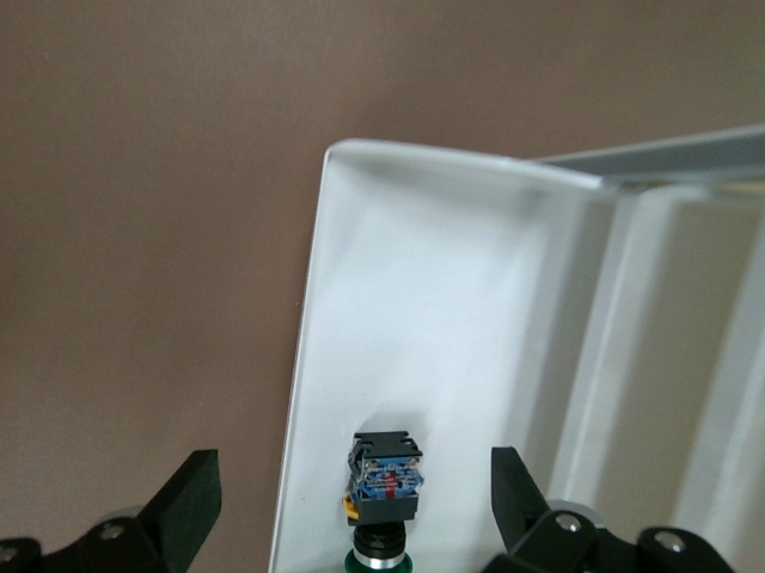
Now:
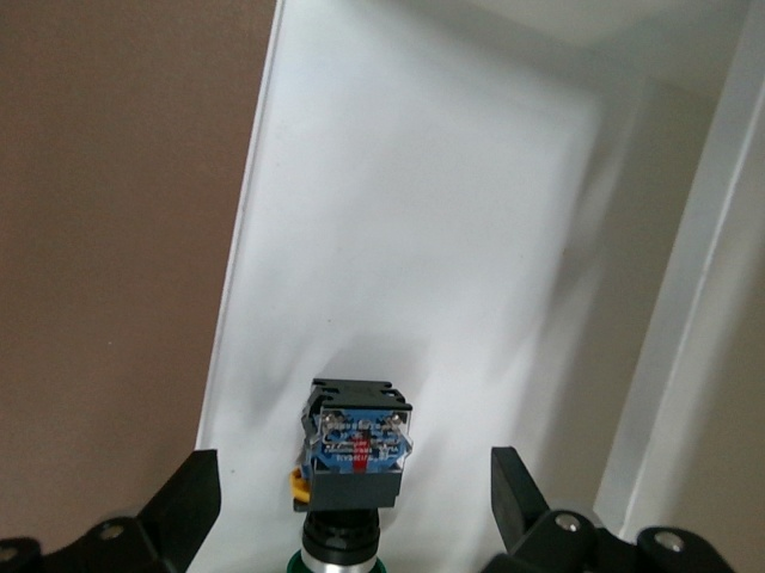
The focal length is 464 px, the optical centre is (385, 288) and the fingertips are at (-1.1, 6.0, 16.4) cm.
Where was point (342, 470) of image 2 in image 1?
[378, 498]
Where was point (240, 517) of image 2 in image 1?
[311, 528]
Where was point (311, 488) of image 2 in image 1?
[359, 510]
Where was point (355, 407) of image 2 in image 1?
[384, 457]
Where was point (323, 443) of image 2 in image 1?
[365, 481]
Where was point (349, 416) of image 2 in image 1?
[381, 463]
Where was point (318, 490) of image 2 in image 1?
[364, 511]
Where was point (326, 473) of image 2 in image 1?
[368, 500]
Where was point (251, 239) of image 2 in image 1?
[309, 345]
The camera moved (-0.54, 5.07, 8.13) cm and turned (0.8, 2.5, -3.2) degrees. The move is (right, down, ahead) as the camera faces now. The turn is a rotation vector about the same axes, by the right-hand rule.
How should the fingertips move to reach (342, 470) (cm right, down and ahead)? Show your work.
Same point in image 1: (378, 498)
Lens distortion: small
Without the rotation = (378, 498) rotated by (-0.8, -2.5, 3.2) degrees = (346, 505)
Disparity in y = 505 - 470 = 35 px
Pixels from centre = 505 - 288 = 217 px
Depth = (focal length × move down - pixels from centre × move ahead) / disparity = (464 × 5.07 - 217 × 8.13) / 35 = (2352.48 - 1764.21) / 35 = 588.27 / 35 = 16.8 cm
Right of the camera = (x - centre x) × depth / focal length = (342 - 385) × 16.8 / 464 = -1.6 cm
Down from the camera = (y - centre y) × depth / focal length = (470 - 288) × 16.8 / 464 = 6.6 cm
From the fingertips = (right, down, depth) - fingertips = (-1.6, 6.6, 16.8) - (-1.1, 6.0, 16.4) = (-0.5, 0.6, 0.4) cm
Between the fingers? yes
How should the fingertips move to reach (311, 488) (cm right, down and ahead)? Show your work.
Same point in image 1: (359, 510)
Lens distortion: small, but the shift is too small to rely on once the turn is undone
Depth by eye ≈ 17.0 cm
Right of the camera = (x - centre x) × depth / focal length = (311 - 385) × 17.0 / 464 = -2.7 cm
Down from the camera = (y - centre y) × depth / focal length = (488 - 288) × 17.0 / 464 = 7.3 cm
From the fingertips = (right, down, depth) - fingertips = (-2.7, 7.3, 17.0) - (-1.1, 6.0, 16.4) = (-1.6, 1.3, 0.6) cm
Between the fingers? maybe
